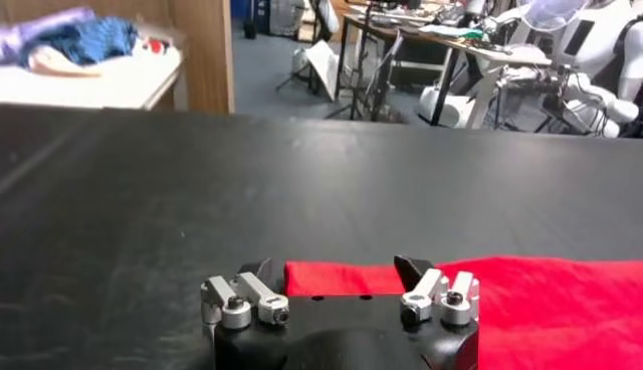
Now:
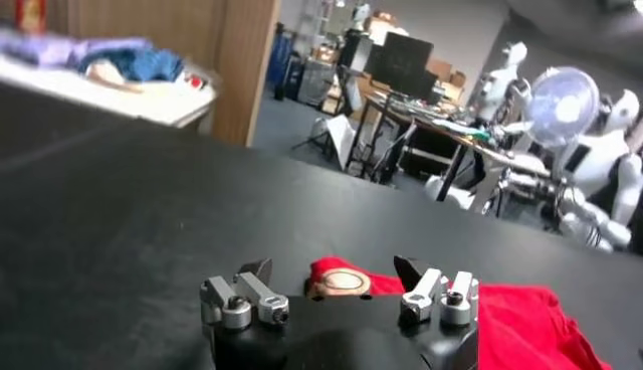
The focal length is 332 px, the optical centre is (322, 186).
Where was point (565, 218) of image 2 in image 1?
[569, 106]
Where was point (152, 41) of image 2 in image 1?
[92, 9]
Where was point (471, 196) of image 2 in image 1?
[470, 102]
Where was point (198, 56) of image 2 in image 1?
[150, 13]
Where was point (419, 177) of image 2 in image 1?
[412, 91]
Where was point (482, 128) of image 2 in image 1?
[472, 24]
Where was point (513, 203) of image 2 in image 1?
[512, 99]
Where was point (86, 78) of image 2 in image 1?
[32, 73]
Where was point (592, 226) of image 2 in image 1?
[597, 109]
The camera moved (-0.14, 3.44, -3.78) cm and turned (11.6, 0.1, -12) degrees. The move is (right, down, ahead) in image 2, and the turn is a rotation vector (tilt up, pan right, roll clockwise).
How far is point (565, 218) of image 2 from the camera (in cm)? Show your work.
In image 1: (569, 106)
Lens distortion: small
Without the rotation = (569, 106) rotated by (-11.6, -0.1, 12) degrees = (569, 226)
Parallax in y = 226 - 218 = 8 px, too small to triangulate
Estimated depth ~ 179.7 cm
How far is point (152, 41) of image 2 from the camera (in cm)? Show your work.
In image 1: (92, 9)
Lens distortion: small
Without the rotation = (92, 9) rotated by (-11.6, -0.1, 12) degrees = (144, 49)
Parallax in x = 144 - 152 = -8 px, too small to triangulate
Estimated depth ~ 121.5 cm
